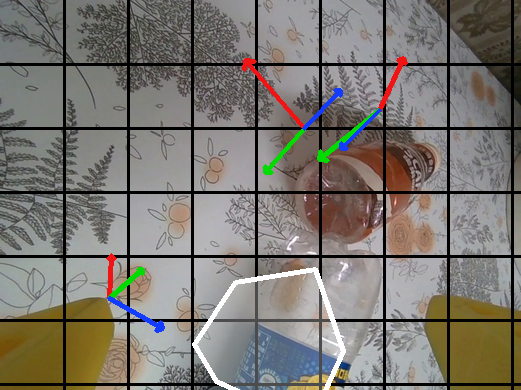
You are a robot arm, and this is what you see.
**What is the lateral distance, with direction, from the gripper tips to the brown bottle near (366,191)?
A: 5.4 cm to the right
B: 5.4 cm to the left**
A

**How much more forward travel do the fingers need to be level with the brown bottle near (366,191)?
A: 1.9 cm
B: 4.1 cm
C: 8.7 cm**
C

